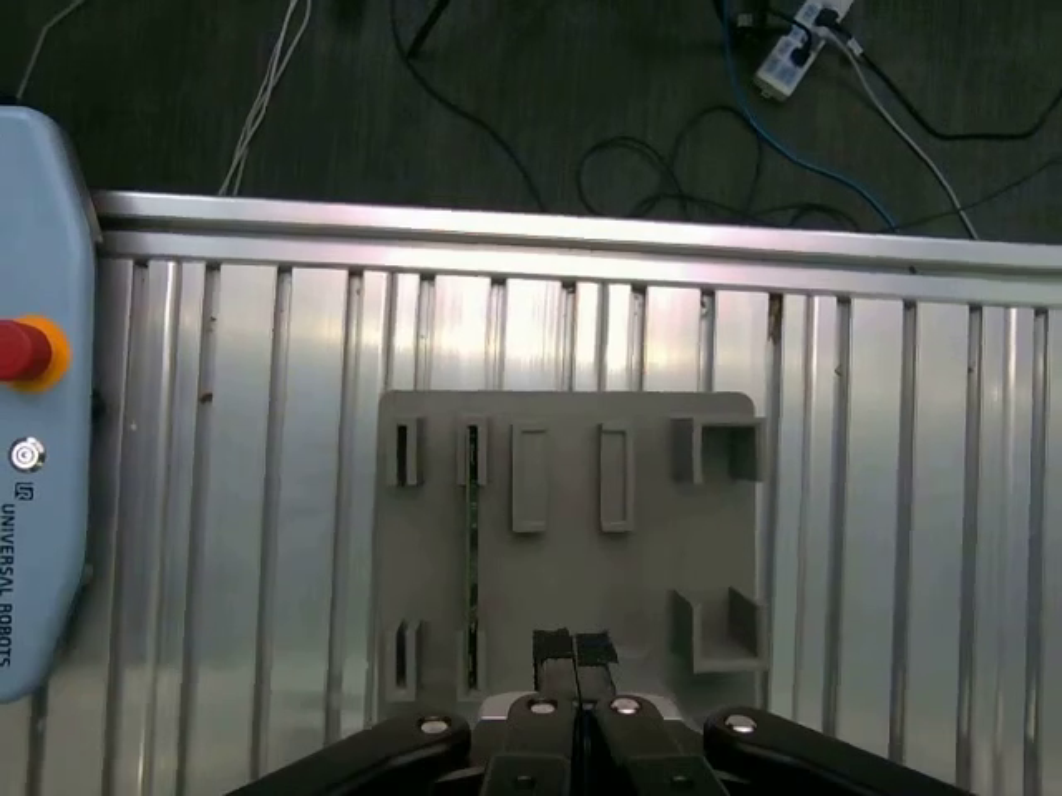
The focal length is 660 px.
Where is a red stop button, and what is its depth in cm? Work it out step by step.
Position in the image: (24, 344)
Edge pixels: (26, 324), (26, 380)
Apparent size = 380 - 324 = 56 px
Actual size ~ 2.6 cm
Distance from the camera = focal length * actual size / apparent size = 660 * 2.6 / 56 = 30.6 cm
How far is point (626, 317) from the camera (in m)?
0.372
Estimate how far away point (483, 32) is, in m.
1.214
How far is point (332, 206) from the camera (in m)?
0.366
